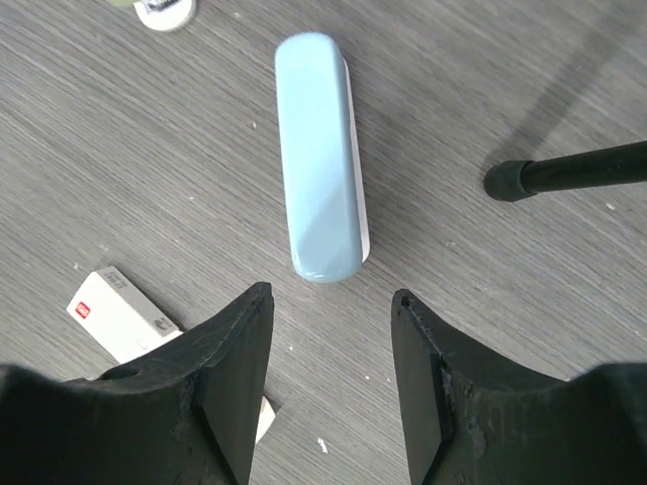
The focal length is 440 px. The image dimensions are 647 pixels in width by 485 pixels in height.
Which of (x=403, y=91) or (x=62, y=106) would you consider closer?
(x=403, y=91)

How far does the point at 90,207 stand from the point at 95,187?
1.2cm

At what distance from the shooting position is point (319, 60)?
0.576 feet

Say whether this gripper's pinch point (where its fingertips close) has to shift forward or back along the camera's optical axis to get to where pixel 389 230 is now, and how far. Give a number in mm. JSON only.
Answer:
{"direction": "forward", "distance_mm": 74}

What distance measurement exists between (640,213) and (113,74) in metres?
0.28

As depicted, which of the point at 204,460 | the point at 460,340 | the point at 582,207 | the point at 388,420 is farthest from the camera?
the point at 388,420

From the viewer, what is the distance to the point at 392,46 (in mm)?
208

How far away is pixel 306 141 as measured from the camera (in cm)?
18.0

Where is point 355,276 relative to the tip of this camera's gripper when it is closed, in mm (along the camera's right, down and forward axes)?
(15, 1, 82)

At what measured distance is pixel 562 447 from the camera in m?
0.04

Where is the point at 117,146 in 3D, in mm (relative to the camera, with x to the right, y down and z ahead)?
(-113, -53, 243)

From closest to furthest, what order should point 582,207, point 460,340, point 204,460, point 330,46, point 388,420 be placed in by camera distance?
1. point 204,460
2. point 460,340
3. point 330,46
4. point 582,207
5. point 388,420

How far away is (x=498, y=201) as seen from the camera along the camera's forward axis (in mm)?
211

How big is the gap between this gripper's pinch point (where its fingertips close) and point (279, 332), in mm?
104

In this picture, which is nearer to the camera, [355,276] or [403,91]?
[403,91]

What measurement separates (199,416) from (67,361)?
0.824 ft

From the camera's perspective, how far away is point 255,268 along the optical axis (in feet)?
0.79

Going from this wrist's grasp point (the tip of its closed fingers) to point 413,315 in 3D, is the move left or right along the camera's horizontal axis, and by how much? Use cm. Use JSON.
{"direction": "right", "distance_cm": 2.0}

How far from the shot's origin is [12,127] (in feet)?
0.83

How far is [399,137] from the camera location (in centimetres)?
21.5

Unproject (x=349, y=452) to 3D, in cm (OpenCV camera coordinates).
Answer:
(1.5, 12.1, 25.0)

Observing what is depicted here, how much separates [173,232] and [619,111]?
0.760 ft

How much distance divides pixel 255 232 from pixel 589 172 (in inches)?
6.22

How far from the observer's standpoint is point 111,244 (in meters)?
0.25

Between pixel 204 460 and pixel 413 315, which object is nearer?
pixel 204 460

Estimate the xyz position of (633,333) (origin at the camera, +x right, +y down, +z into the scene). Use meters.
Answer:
(0.154, 0.046, 0.210)
